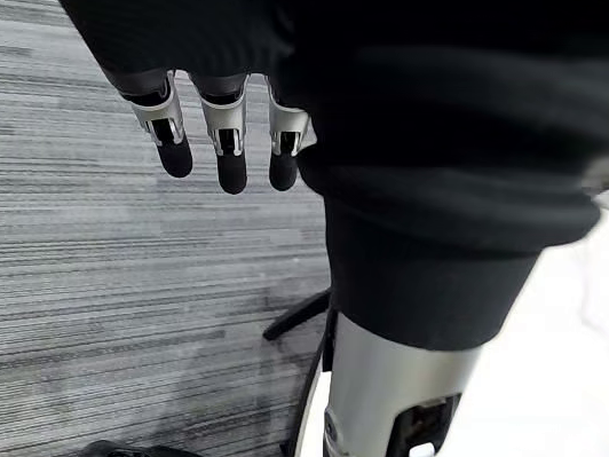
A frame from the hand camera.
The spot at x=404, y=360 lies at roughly 0.064 m from the camera.
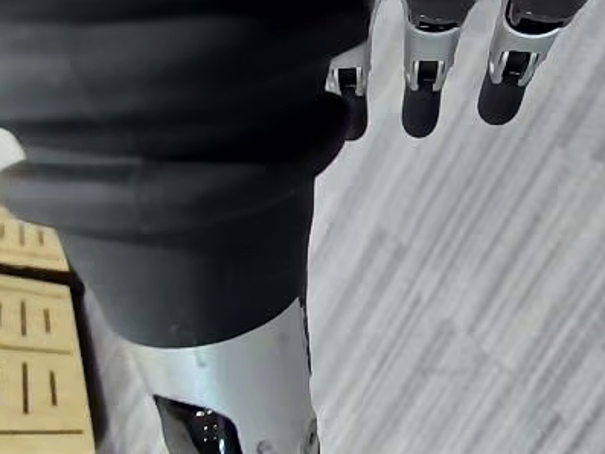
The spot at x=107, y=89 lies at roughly 0.051 m from the camera.
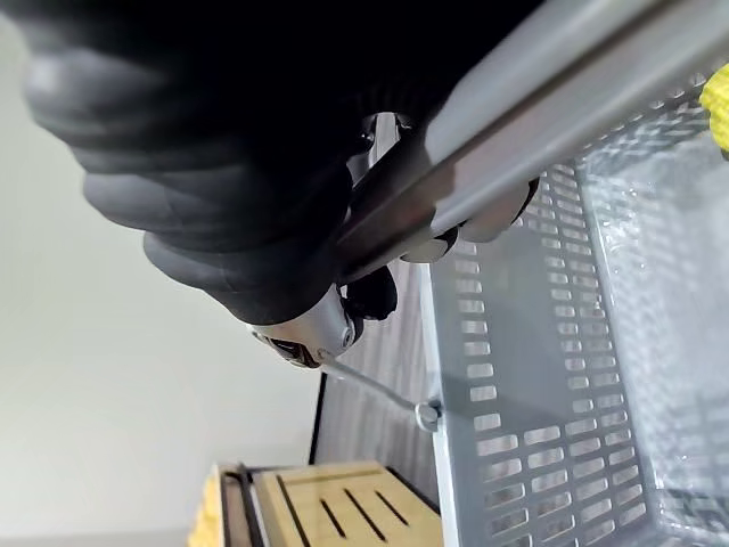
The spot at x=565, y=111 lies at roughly 0.053 m from the camera.
